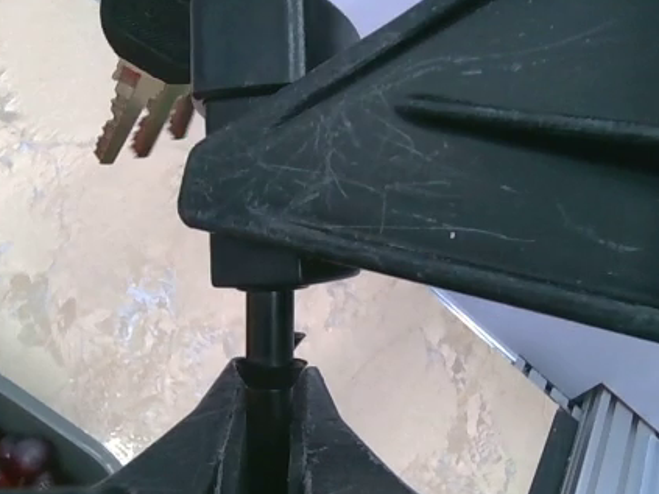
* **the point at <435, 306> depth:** 59.6 cm
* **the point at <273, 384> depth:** 11.0 cm
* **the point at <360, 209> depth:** 8.8 cm
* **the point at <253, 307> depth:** 10.8 cm
